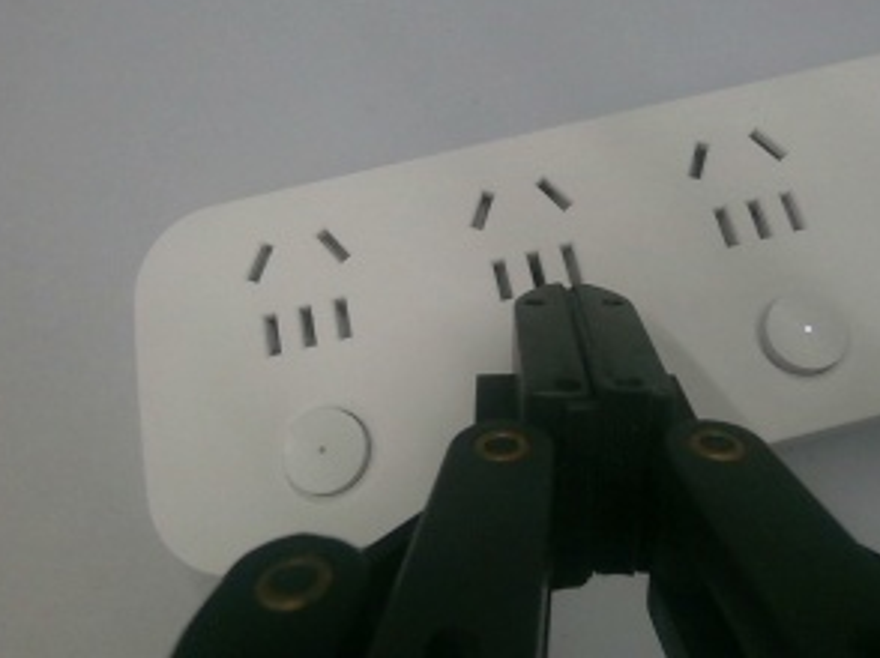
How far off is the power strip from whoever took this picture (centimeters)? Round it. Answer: 12
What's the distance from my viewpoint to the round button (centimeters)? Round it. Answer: 11
